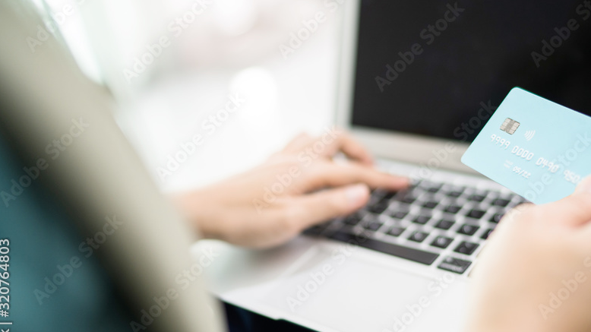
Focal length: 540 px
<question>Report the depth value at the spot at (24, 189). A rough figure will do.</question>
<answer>0.20 m.</answer>
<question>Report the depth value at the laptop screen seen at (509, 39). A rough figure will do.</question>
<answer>0.44 m.</answer>
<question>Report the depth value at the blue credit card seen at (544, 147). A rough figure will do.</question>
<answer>0.30 m.</answer>
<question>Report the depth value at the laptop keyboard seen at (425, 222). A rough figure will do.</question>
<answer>0.42 m.</answer>
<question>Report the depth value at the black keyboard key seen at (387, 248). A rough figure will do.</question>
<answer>0.40 m.</answer>
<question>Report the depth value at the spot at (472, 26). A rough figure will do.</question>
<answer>0.46 m.</answer>
